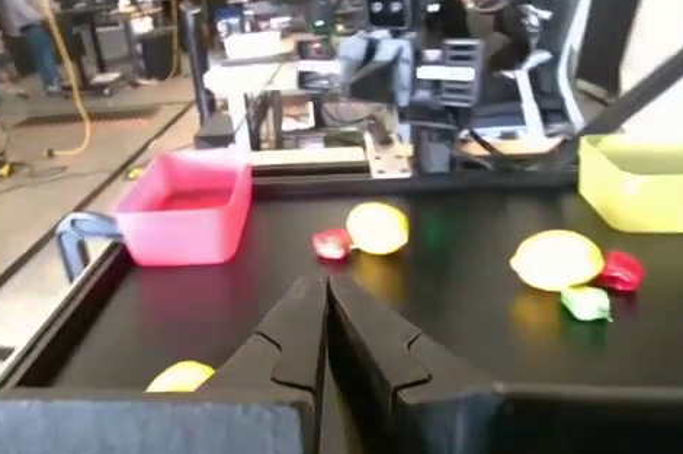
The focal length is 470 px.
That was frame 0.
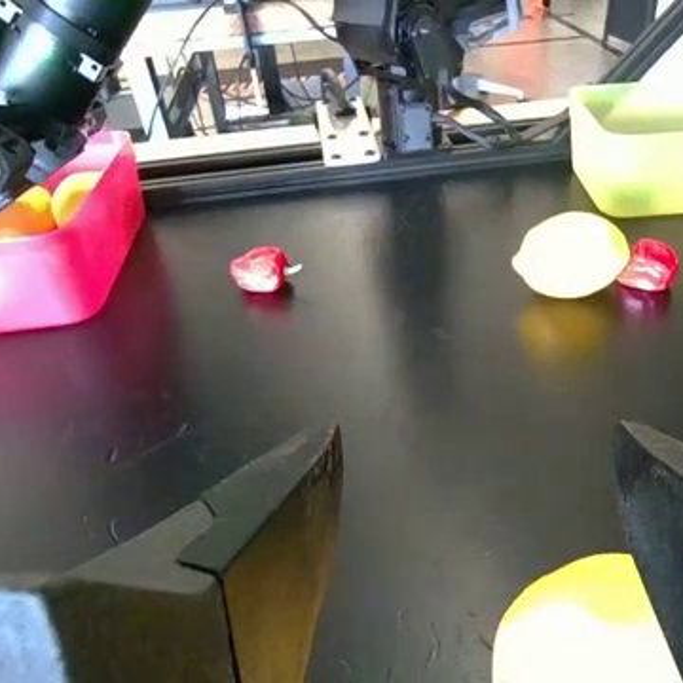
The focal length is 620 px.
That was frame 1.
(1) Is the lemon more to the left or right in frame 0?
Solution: Left.
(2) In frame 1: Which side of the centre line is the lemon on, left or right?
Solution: Right.
